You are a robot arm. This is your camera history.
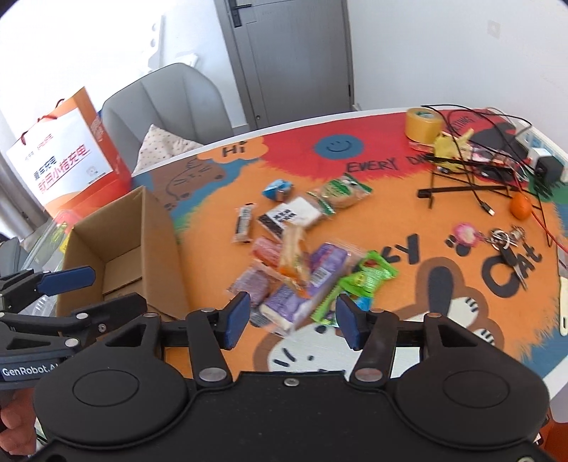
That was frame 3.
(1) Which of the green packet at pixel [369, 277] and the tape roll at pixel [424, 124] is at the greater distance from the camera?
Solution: tape roll
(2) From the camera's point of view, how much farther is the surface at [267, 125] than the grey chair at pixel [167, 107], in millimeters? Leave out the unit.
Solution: 1151
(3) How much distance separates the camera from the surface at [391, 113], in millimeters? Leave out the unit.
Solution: 551
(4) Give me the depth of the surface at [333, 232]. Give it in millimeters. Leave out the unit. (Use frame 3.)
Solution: 356
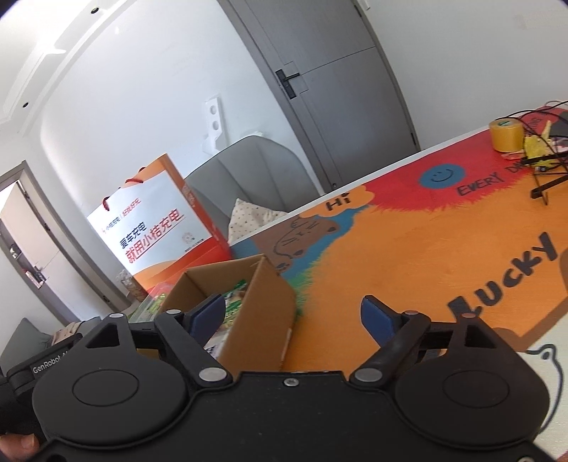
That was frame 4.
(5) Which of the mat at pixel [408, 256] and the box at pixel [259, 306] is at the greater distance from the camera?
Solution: mat
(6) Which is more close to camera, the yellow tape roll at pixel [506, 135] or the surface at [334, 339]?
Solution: surface at [334, 339]
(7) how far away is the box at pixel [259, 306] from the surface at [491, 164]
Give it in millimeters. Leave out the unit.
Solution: 463
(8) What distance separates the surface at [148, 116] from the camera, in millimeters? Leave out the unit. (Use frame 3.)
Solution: 806
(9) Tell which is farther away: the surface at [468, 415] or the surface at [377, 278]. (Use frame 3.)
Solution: surface at [377, 278]
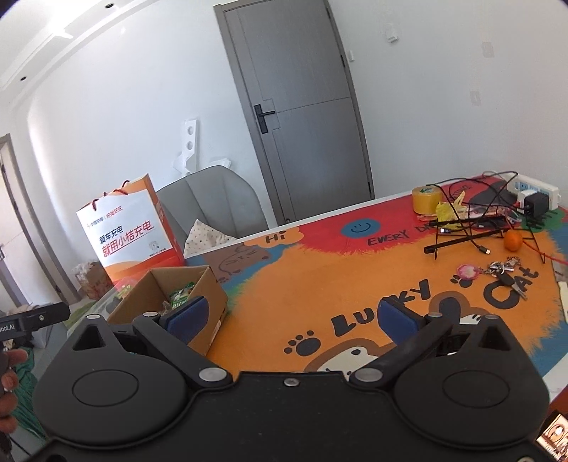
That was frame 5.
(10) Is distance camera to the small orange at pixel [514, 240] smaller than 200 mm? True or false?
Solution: false
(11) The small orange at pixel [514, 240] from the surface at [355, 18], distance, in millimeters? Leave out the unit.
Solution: 1640
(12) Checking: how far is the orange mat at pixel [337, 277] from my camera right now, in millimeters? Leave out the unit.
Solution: 475
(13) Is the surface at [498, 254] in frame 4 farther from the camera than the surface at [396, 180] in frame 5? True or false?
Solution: false
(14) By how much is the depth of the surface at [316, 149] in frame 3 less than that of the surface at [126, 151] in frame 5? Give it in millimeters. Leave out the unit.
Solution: 1328
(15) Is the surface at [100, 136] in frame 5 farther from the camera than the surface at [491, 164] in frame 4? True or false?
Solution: true
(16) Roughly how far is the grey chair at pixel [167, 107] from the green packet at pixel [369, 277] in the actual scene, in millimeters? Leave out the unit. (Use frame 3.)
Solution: 940
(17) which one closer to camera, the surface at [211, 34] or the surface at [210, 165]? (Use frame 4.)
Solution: surface at [210, 165]
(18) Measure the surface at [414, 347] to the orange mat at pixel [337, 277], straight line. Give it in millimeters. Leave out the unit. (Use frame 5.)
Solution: 414
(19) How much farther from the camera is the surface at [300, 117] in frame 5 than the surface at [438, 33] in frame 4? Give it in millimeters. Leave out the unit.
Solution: 1096
